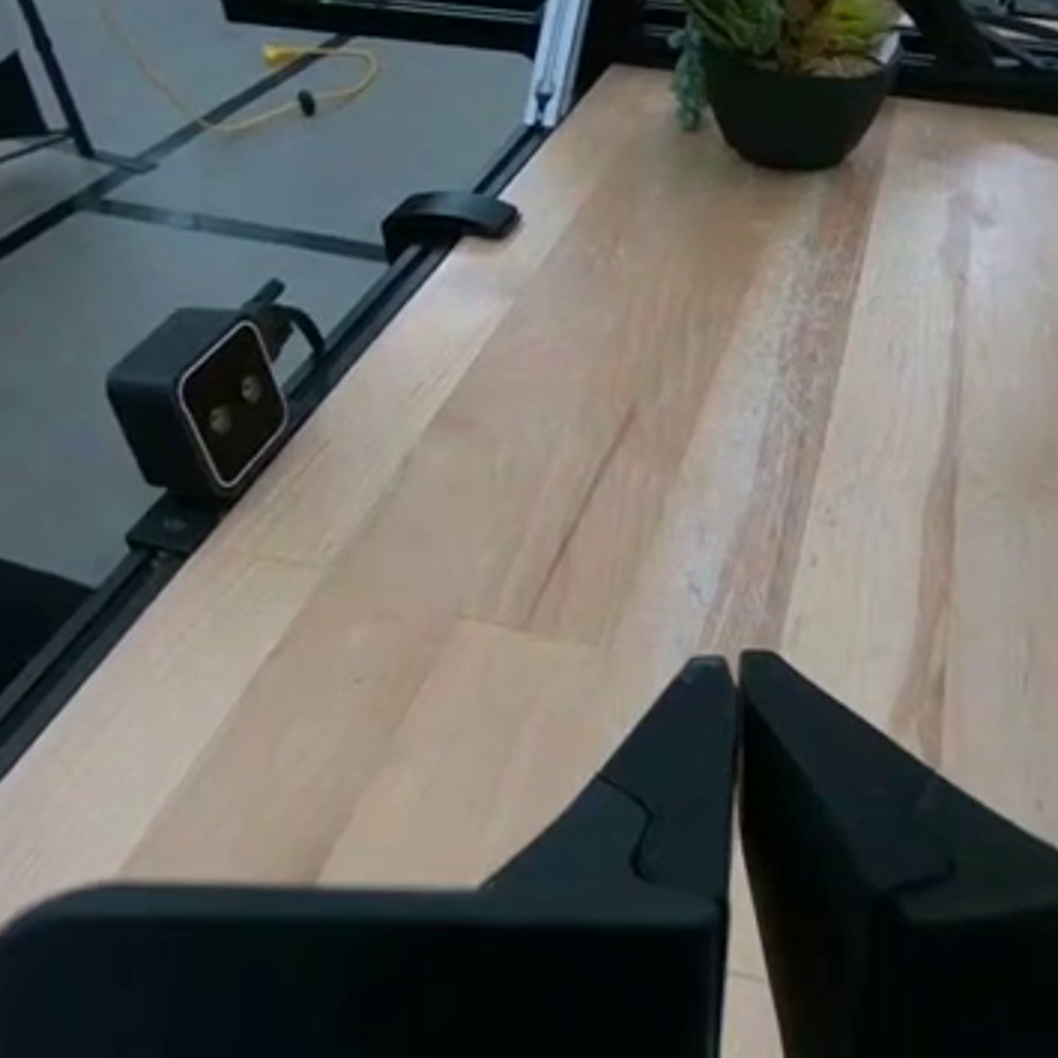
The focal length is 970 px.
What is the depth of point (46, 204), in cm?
201.8
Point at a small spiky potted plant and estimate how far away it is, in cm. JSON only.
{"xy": [787, 55], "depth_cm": 44.6}
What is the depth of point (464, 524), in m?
0.310
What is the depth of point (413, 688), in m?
0.265
